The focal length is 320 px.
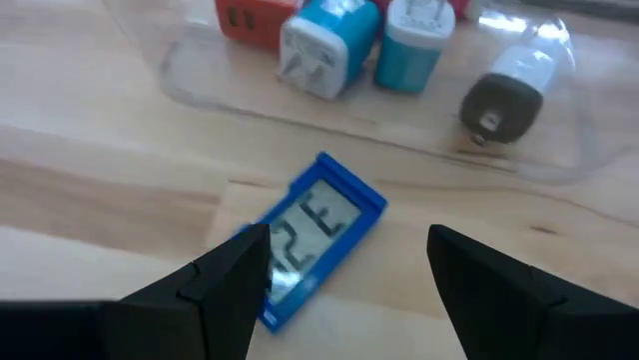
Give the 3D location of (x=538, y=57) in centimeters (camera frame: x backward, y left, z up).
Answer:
(-14.4, -9.8, 5.6)

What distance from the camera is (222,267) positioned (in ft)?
0.24

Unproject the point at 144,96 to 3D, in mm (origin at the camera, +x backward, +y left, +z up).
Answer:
(-163, 89, 43)

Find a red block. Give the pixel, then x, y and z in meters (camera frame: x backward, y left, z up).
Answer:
[258, 18], at (-0.164, 0.032, 0.083)

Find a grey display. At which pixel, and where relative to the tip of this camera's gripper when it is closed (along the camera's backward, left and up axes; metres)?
[319,232], offset (-0.012, 0.011, 0.000)

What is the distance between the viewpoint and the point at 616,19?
0.22m

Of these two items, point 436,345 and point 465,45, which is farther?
point 465,45

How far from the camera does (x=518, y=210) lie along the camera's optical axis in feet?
0.48

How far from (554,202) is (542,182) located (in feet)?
0.04

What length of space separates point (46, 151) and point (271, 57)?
0.12m

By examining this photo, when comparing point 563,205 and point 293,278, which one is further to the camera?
point 563,205

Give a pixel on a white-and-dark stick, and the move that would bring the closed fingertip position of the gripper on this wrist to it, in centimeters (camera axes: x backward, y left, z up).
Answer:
[504,90], offset (-2.6, -6.7, 5.7)

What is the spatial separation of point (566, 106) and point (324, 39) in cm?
14.0

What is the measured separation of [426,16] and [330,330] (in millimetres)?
137

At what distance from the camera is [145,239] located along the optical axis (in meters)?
0.13

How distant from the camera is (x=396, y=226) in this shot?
0.452 ft

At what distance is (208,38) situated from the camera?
18.5cm

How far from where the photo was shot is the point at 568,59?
0.642ft

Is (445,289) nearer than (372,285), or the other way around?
(445,289)

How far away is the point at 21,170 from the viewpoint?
0.14 meters
